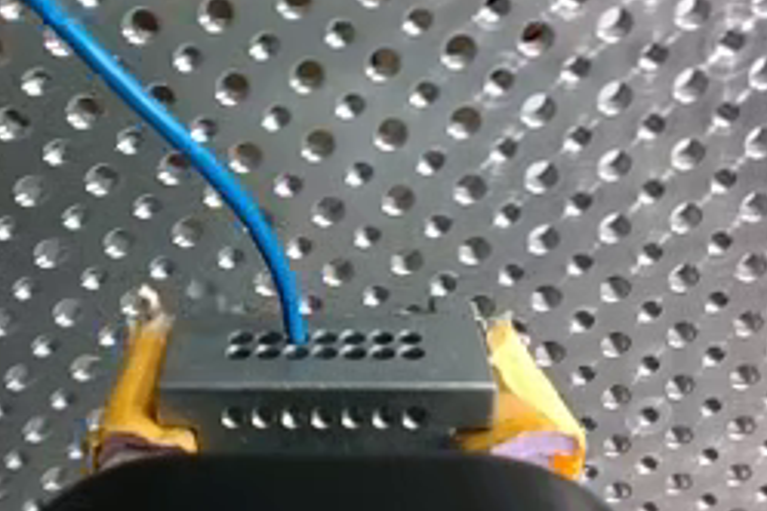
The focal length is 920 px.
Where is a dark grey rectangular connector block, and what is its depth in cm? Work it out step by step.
Pixel: (386, 386)
Endpoints: (161, 383), (494, 383)
Span in the image = 494 - 161 = 333 px
True span ≈ 4.1 cm
Distance from the camera = focal length * true span / span in the image = 920 * 4.1 / 333 = 11.3 cm
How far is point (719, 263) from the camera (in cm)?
27.5
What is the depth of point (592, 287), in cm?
27.7
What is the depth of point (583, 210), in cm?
26.6
